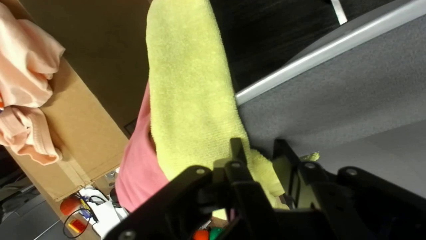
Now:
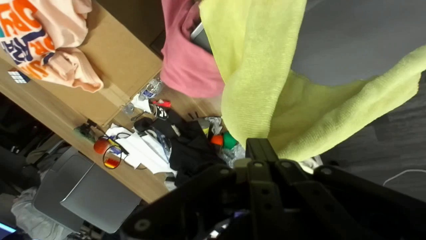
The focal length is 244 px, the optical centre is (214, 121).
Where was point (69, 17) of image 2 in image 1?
[23, 74]
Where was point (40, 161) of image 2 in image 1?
[9, 199]
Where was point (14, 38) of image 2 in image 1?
out of view
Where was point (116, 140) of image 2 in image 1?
[88, 202]
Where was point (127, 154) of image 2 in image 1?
[96, 221]
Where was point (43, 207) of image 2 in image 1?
out of view
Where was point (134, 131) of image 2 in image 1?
[109, 199]
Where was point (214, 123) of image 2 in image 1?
hidden
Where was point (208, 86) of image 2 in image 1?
hidden
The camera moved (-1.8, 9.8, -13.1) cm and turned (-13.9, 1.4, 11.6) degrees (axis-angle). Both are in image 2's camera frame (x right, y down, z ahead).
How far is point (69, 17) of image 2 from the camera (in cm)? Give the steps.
Same point in image 1: (23, 74)
Lens distortion: small
Corrected for the turn = (23, 74) rotated by (13.9, -1.4, -11.6) degrees = (-11, 52)
Parallax in x = -11 − 69 = -80 px
Pixels from centre = -11 − 214 = -225 px
Depth = (focal length × move right − pixels from centre × move ahead) / parallax = (244 × (-1.8) − (-225) × (-13.1)) / (-80) = (-439.2 − 2947.5) / (-80) = -3386.7 / (-80) = 42.3 cm
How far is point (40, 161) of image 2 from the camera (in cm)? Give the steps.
Same point in image 1: (9, 199)
Lens distortion: small
Corrected for the turn = (9, 199) rotated by (13.9, -1.4, -11.6) degrees = (26, 176)
Parallax in y = 176 − 161 = 15 px
Pixels from centre = 176 − 121 = 55 px
Depth = (focal length × move down − pixels from centre × move ahead) / parallax = (244 × 9.8 − 55 × (-13.1)) / 15 = (2391.2 − (-720.5)) / 15 = 3111.7 / 15 = 207.4 cm
